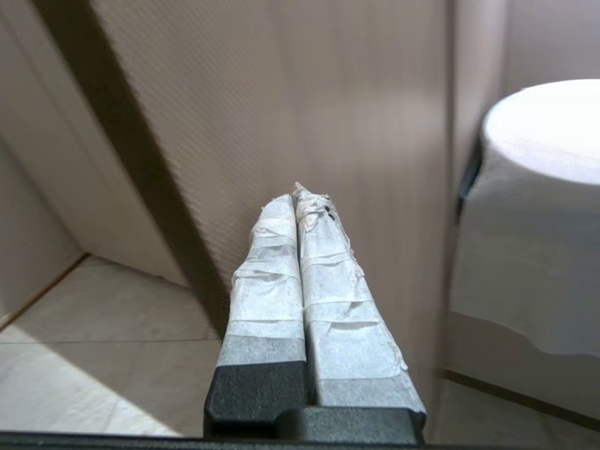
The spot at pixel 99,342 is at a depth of 114.0 cm.
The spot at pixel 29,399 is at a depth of 102.7 cm.
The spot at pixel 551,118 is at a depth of 61.1 cm.
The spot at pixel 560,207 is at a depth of 53.1 cm.
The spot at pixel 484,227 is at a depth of 58.1 cm.
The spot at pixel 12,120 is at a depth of 104.1 cm.
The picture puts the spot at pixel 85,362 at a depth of 109.0 cm.
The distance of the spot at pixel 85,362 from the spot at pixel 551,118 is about 121.7 cm.
